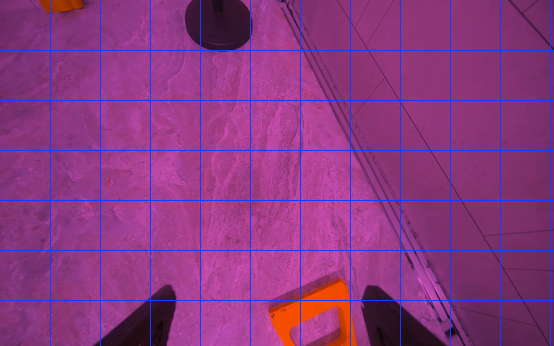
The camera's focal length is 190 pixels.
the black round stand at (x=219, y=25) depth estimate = 336 millimetres
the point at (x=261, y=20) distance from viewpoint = 377 millimetres
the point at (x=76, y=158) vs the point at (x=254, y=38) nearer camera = the point at (x=76, y=158)
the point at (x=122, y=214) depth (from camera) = 241 millimetres
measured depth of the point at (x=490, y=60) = 190 millimetres
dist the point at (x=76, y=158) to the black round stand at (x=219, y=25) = 289 millimetres
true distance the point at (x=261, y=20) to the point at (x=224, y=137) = 252 millimetres
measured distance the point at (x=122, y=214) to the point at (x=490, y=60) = 428 millimetres
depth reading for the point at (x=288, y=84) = 336 millimetres
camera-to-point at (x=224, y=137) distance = 291 millimetres
